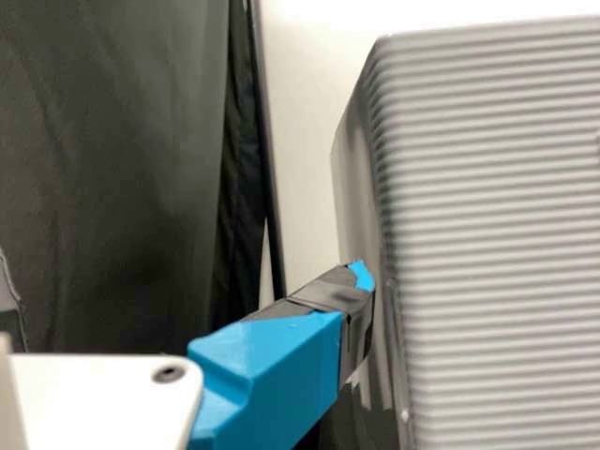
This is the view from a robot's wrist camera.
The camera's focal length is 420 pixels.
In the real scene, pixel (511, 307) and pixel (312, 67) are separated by 0.550 meters, point to point.
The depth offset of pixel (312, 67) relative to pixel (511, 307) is 0.445 meters.
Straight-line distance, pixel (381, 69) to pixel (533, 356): 0.197 meters.
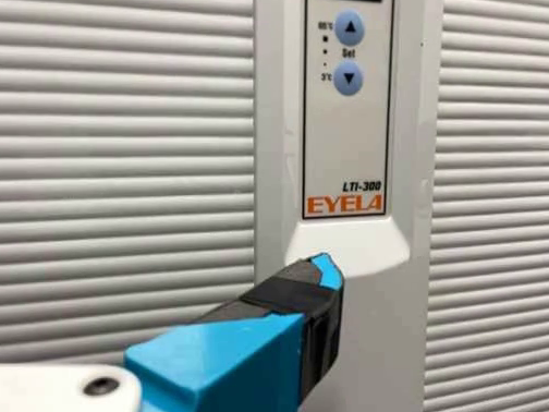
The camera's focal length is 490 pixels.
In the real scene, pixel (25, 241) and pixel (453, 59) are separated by 0.190 meters, point to point.
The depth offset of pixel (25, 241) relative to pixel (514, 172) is -0.071 meters.
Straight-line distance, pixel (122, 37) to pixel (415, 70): 0.122 meters.
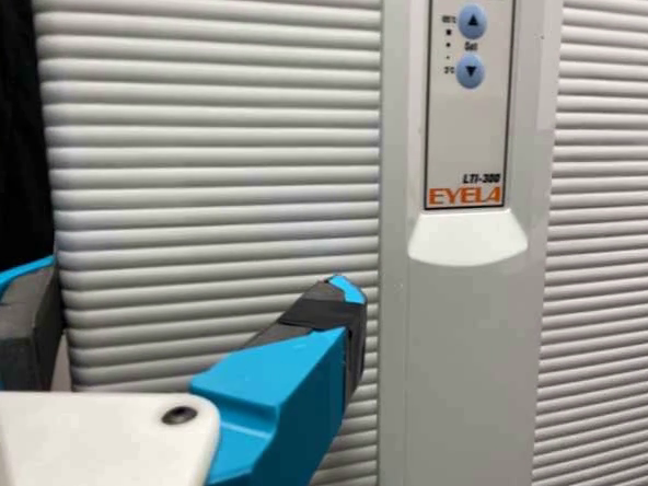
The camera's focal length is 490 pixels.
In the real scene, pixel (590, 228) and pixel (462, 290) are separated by 0.073 meters, point to point.
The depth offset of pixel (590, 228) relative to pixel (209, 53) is 0.056 meters.
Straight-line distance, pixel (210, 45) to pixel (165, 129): 0.035 meters.
